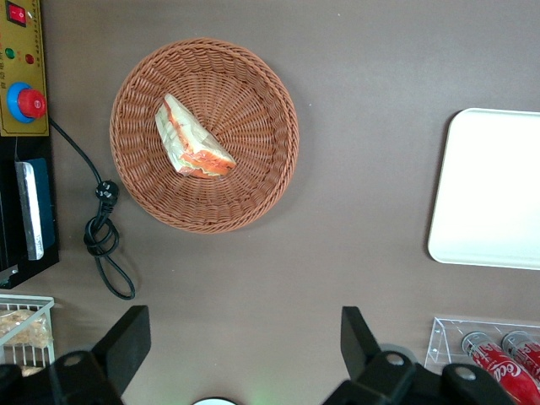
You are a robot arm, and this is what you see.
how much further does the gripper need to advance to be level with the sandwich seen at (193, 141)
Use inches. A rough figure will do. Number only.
11
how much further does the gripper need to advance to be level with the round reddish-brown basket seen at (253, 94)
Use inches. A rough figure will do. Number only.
15
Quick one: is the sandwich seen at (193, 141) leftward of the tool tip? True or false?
true
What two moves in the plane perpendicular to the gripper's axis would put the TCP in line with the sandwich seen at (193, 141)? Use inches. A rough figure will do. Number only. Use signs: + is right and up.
[-4, 4]
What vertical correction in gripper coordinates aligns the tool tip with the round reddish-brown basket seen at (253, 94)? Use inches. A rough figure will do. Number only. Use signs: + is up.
7
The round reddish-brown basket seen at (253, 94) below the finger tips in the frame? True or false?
false
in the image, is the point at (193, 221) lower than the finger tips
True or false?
false
